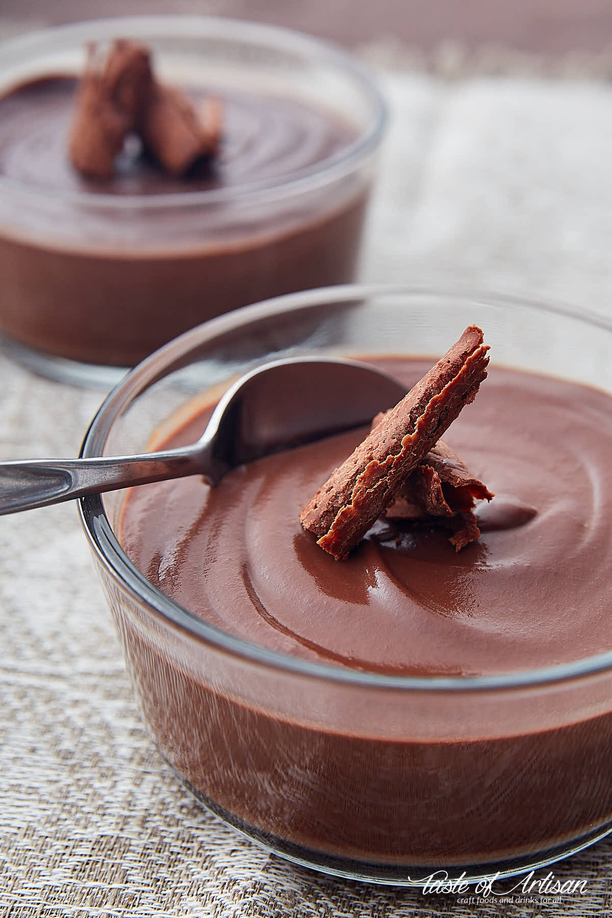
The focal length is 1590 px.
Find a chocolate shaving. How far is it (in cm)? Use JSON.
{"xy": [396, 449], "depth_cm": 25.6}
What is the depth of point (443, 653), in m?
0.243
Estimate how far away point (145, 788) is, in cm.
27.6
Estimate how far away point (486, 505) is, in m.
0.270
